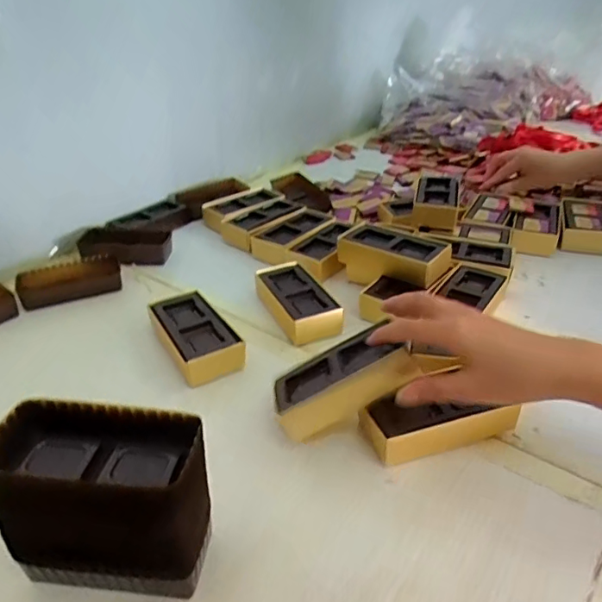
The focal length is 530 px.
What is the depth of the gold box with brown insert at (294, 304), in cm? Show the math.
Opposite edges: (274, 266), (326, 338)
Physical size: about 9.8 cm
Apparent size = sqrt((326 - 274)^2 + (338 - 266)^2) = 89 px
Distance = focal length * physical size / apparent size = 530 * 9.8 / 89 = 58.4 cm
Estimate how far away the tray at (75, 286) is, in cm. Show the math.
Opposite edges: (16, 293), (120, 270)
Physical size: about 12.7 cm
Apparent size = sqrt((120 - 16)^2 + (293 - 270)^2) = 107 px
Distance = focal length * physical size / apparent size = 530 * 12.7 / 107 = 62.9 cm
